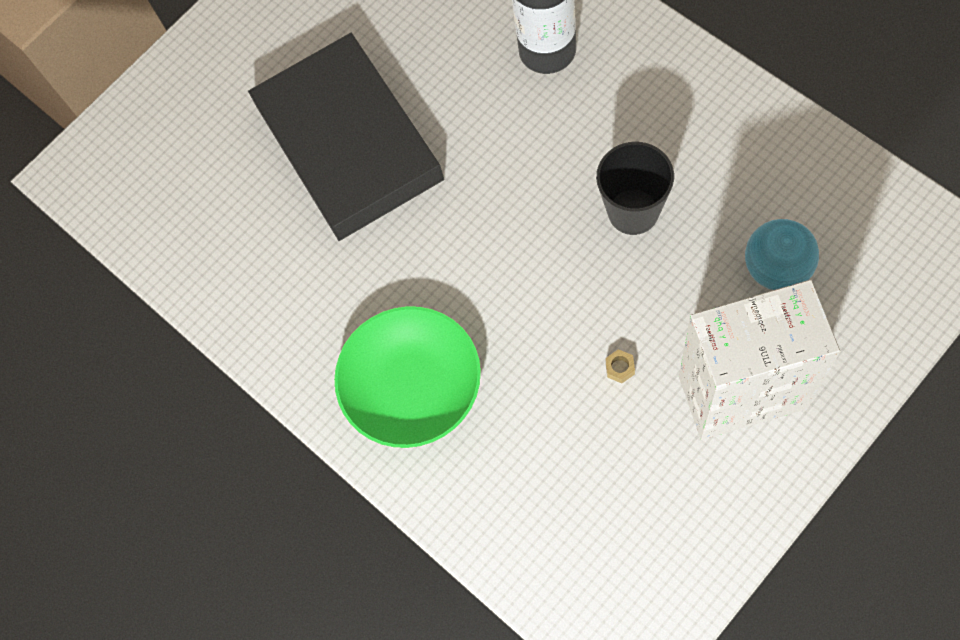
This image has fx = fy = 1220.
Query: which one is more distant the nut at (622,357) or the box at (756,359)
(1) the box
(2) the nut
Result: (2) the nut
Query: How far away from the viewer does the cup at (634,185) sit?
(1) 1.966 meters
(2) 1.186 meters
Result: (2) 1.186 meters
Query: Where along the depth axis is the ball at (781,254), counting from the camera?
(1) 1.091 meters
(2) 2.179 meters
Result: (1) 1.091 meters
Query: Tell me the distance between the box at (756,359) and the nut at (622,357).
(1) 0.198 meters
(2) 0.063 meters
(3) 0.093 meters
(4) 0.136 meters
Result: (1) 0.198 meters
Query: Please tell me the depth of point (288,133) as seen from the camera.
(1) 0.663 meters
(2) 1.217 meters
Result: (2) 1.217 meters
